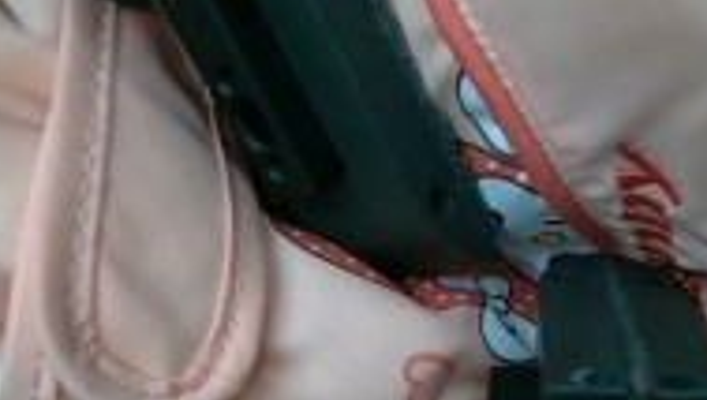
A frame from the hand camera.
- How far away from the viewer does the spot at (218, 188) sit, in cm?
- Roughly 10.4 centimeters.
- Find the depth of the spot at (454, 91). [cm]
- The spot at (454, 91) sits about 10.8 centimeters away.
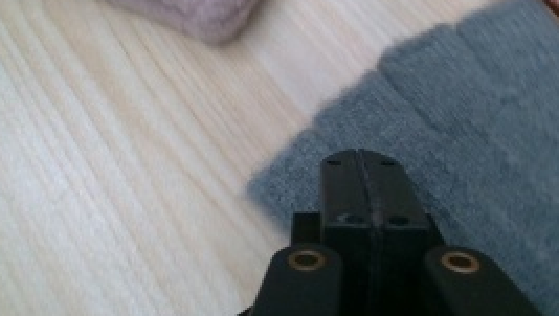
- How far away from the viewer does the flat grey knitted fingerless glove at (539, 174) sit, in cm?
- Roughly 9.1 centimeters.
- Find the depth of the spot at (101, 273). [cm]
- The spot at (101, 273) sits about 12.0 centimeters away.
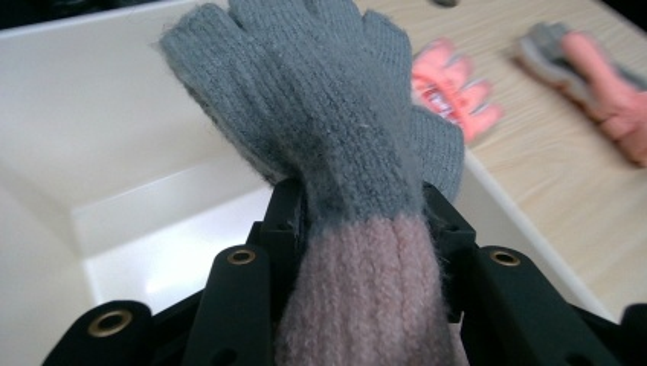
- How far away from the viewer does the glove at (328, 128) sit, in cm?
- Roughly 8.6 centimeters.
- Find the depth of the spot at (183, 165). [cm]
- The spot at (183, 165) sits about 27.8 centimeters away.
